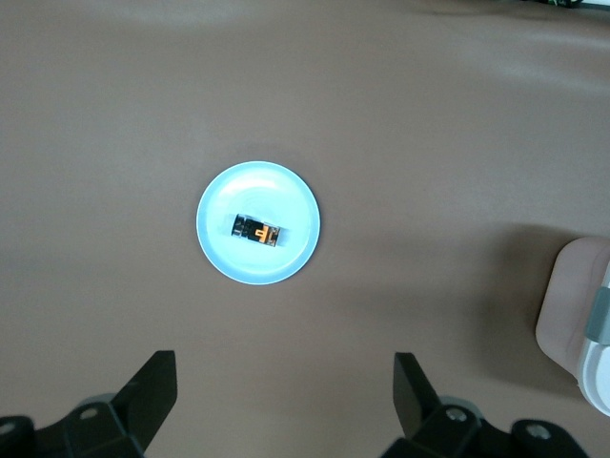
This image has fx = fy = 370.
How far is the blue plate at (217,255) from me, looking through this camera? Approximately 0.571 m.
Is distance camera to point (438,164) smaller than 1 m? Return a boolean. True
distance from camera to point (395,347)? Approximately 0.588 m.
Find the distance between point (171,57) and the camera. Approximately 0.554 m.
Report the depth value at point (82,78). Approximately 0.556 m.
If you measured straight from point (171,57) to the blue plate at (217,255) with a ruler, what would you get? Approximately 0.307 m.
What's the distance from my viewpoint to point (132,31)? Approximately 0.551 m.
